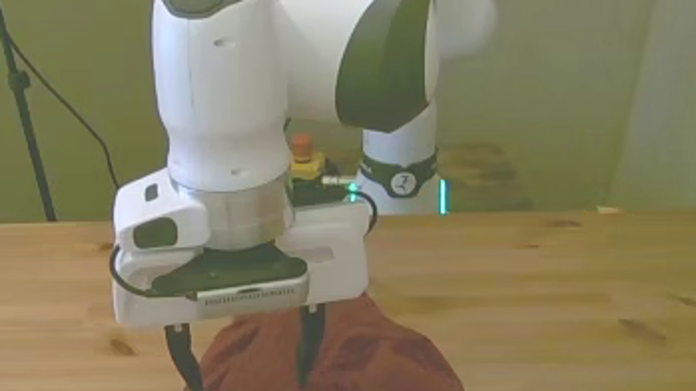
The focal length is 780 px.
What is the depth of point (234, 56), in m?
0.473
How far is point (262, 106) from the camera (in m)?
0.499
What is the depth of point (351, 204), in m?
0.593
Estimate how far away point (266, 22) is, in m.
0.480
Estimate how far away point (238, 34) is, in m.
0.469
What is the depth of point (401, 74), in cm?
52.5
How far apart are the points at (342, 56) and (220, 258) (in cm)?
17.2
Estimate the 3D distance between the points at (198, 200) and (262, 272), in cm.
9.2
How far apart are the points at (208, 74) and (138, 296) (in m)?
0.191
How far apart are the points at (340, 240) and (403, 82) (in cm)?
12.8
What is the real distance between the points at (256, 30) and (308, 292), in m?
0.218
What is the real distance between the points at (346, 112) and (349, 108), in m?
0.006
